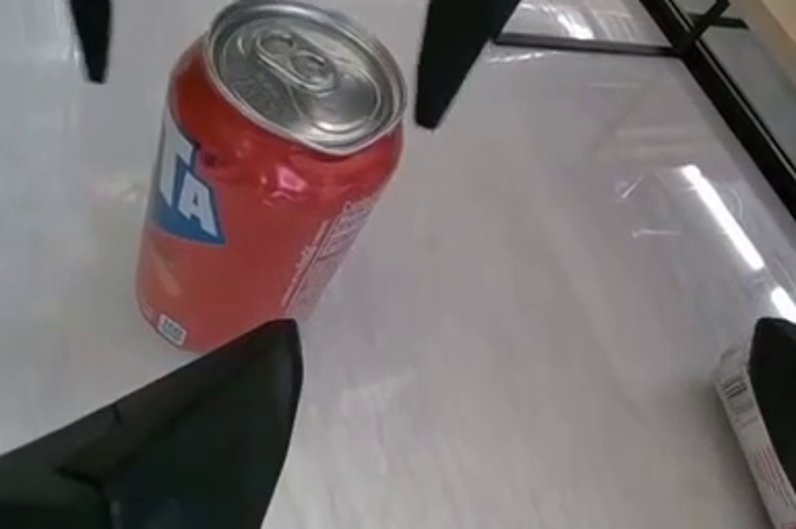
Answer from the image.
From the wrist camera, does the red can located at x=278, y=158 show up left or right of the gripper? left
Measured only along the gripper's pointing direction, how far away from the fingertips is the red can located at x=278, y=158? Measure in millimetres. 68
